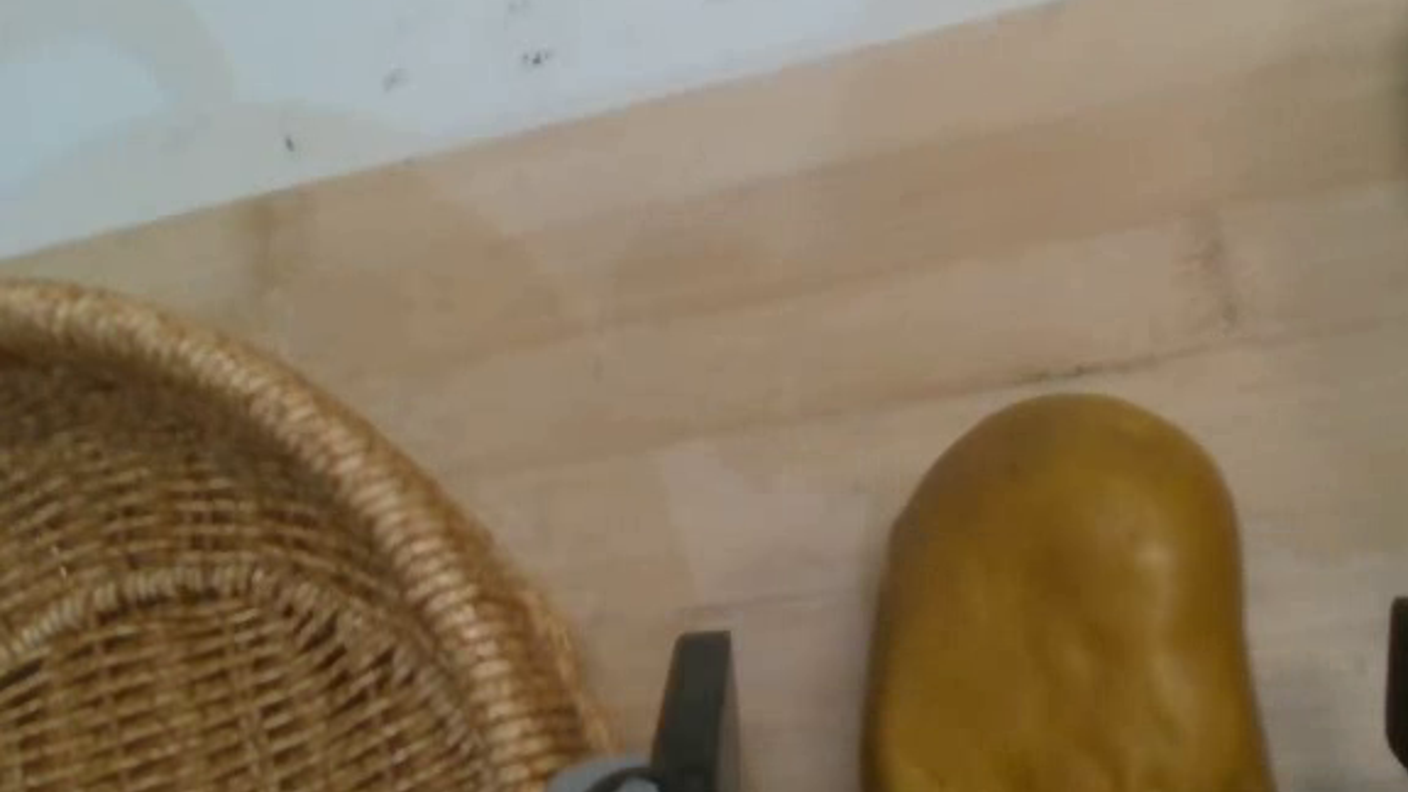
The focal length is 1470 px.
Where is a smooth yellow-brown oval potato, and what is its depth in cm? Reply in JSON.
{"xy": [1064, 646], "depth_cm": 20.7}
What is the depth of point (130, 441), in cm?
28.7
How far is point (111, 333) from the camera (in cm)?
23.1
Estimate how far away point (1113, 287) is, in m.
0.27
